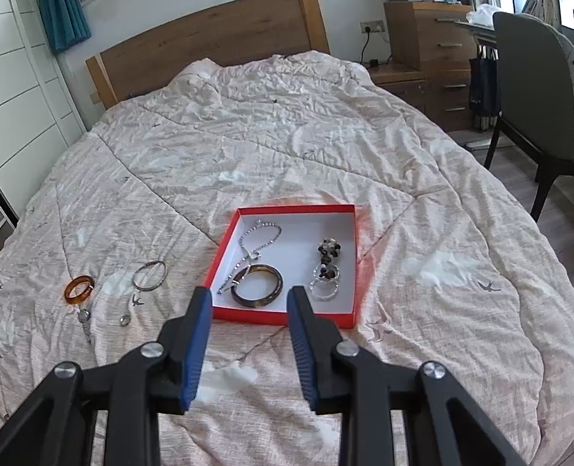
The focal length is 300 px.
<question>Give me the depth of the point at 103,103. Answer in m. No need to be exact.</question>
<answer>~1.61 meters</answer>
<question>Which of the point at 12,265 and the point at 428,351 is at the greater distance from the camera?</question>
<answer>the point at 12,265</answer>
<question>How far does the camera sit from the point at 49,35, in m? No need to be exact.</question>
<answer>~1.16 meters</answer>
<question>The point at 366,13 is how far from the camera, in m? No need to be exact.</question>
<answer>~1.47 meters</answer>
